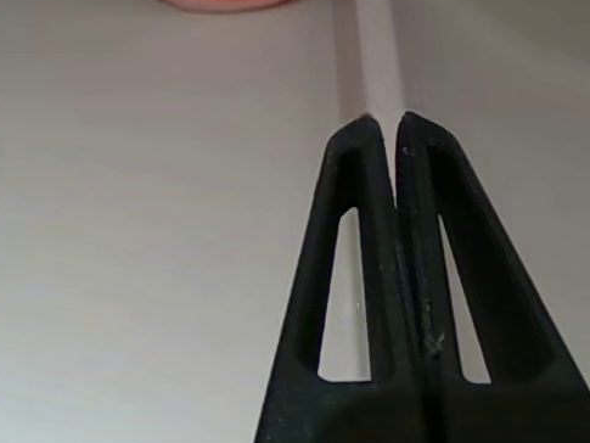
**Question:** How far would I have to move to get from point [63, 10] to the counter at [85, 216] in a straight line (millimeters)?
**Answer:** Straight line: 157 mm.

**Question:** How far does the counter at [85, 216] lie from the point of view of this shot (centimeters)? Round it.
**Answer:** Roughly 39 cm from the viewpoint.

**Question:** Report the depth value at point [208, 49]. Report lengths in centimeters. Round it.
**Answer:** Around 45 cm.

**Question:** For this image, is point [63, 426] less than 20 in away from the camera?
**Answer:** yes

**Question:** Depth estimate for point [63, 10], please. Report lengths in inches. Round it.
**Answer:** About 19 in from the camera.

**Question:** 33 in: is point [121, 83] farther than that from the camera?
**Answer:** no

